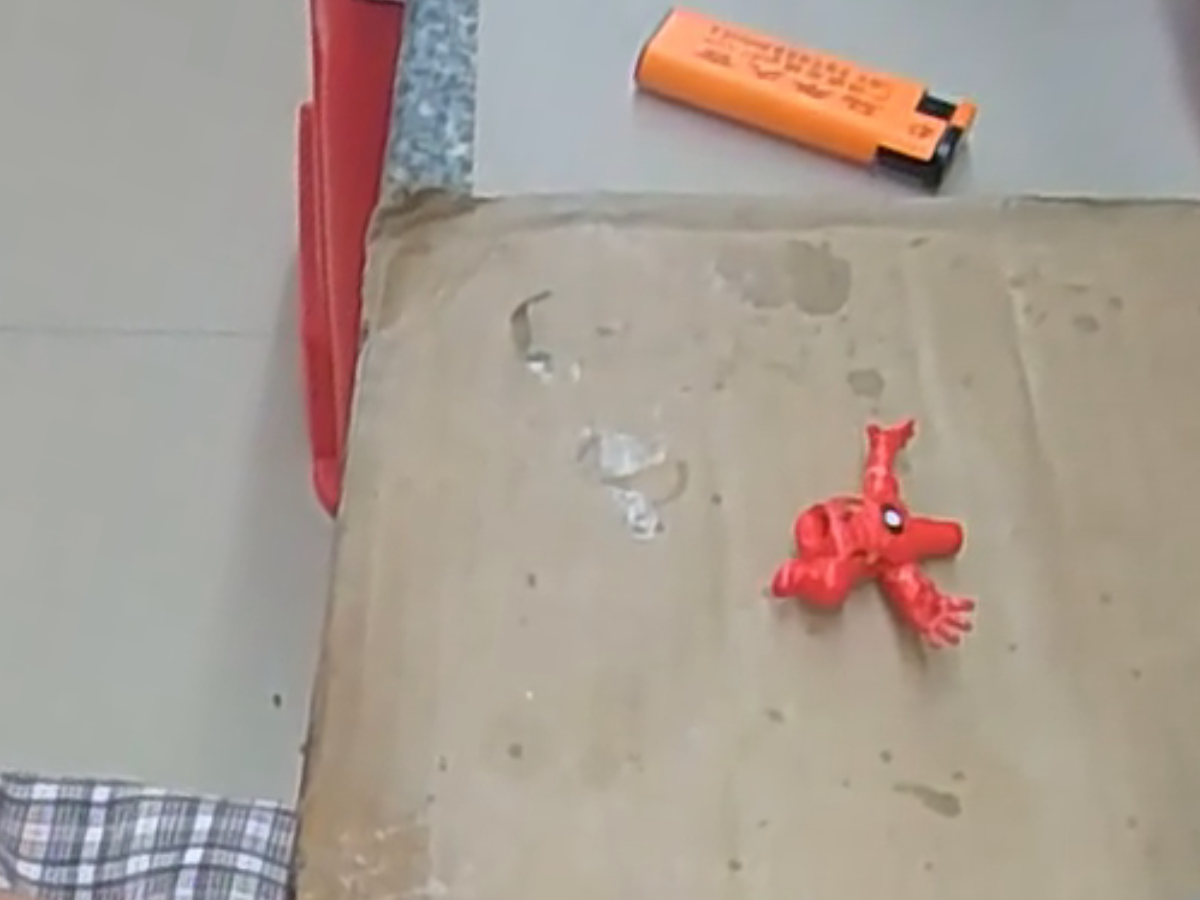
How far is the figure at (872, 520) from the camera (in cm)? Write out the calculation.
Edges: (910, 419), (910, 630)
Actual size ~ 4.1 cm
Size in the image = 630 - 419 = 211 px
Focal length ~ 1480 px
Distance = focal length * actual size / size in the image = 1480 * 4.1 / 211 = 28.8 cm
